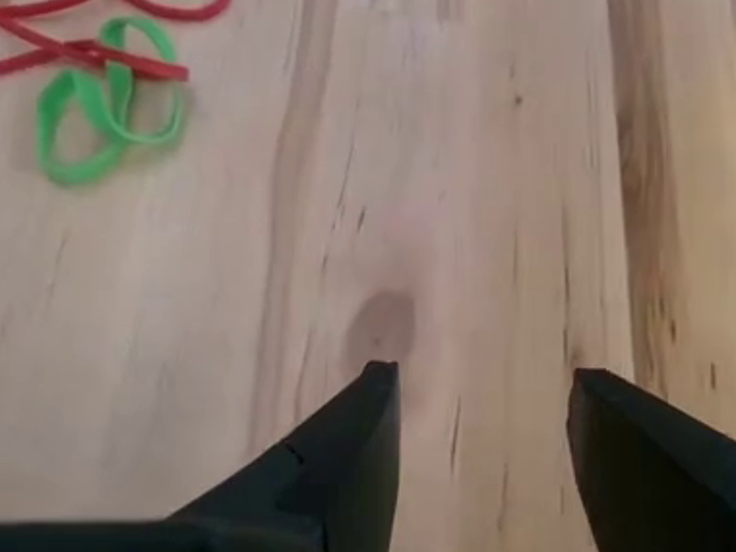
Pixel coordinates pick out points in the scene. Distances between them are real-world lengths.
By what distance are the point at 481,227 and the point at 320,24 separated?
0.269 ft

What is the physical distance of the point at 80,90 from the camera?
0.182m

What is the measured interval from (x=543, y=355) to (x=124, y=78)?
0.137 metres

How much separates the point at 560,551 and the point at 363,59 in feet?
0.474

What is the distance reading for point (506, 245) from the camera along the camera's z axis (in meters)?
0.167

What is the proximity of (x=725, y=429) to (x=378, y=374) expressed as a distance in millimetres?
103

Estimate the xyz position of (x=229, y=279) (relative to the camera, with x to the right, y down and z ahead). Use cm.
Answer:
(-3.4, 0.1, 16.2)

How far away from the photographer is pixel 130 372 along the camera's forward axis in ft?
0.501

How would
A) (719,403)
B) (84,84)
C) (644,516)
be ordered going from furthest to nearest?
(84,84)
(719,403)
(644,516)

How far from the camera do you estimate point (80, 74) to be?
0.184 m

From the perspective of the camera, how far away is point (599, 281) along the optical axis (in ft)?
0.536

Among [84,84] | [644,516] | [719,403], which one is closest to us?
[644,516]

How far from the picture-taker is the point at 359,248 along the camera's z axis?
16.6cm

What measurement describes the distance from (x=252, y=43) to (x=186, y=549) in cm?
17.8

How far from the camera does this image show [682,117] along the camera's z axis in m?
0.185

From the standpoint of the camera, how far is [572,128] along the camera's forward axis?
0.597 feet

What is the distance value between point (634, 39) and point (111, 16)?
16.1cm

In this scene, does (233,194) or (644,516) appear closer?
(644,516)

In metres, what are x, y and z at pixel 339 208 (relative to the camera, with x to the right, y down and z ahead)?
(-0.007, -0.018, 0.170)

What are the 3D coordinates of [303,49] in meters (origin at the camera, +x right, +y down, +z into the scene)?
(-0.019, -0.068, 0.190)

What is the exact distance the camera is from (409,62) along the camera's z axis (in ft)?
0.621

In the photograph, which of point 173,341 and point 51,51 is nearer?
point 173,341
